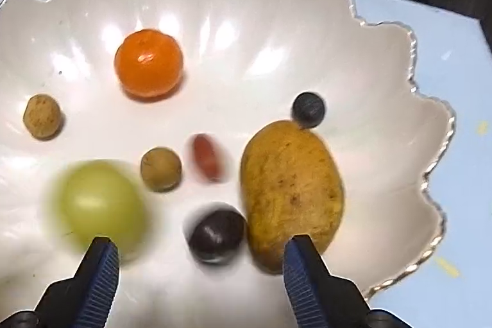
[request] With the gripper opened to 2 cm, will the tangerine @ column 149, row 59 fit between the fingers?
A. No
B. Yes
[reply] A
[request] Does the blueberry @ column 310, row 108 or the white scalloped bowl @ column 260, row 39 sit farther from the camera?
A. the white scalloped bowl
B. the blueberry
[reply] A
